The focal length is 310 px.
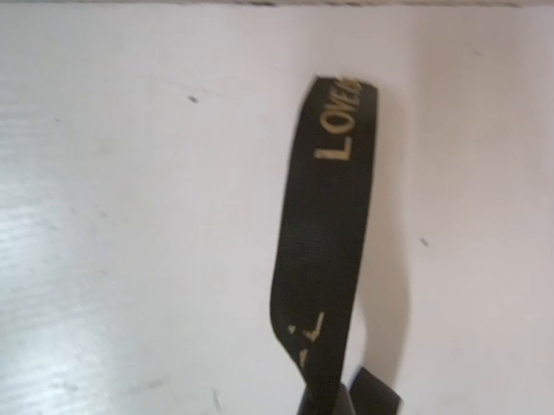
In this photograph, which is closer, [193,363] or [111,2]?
[111,2]

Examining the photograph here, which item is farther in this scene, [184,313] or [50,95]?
[184,313]

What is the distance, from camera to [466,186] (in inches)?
6.47

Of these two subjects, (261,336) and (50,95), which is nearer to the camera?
(50,95)

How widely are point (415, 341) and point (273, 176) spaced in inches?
4.98

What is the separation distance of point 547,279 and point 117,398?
0.864 ft

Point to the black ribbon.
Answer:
(326, 215)

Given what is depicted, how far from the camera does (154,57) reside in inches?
5.19

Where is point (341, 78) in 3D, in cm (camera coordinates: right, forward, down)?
(3.0, 14.3, -5.5)

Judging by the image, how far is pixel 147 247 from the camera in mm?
142

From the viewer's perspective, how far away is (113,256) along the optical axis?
0.141 meters

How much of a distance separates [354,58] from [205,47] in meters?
0.064

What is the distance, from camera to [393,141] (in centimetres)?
15.3

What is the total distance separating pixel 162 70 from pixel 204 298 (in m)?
0.091

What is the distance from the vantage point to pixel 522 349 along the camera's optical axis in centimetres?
19.4

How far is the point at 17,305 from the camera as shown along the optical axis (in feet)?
0.454

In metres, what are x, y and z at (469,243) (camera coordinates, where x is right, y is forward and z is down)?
(0.115, 0.171, 0.020)

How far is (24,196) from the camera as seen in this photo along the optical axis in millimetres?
133
